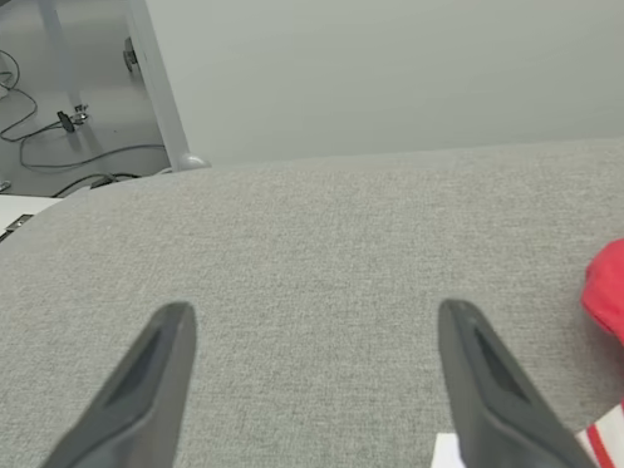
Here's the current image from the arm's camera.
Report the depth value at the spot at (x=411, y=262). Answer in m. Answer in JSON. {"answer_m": 0.294}
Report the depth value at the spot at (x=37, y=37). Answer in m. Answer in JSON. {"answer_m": 2.354}
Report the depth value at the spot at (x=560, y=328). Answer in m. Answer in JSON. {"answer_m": 0.245}
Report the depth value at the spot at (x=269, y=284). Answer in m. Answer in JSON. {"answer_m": 0.299}
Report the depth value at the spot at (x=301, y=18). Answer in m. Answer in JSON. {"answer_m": 0.601}
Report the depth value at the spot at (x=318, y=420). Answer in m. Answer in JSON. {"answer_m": 0.226}
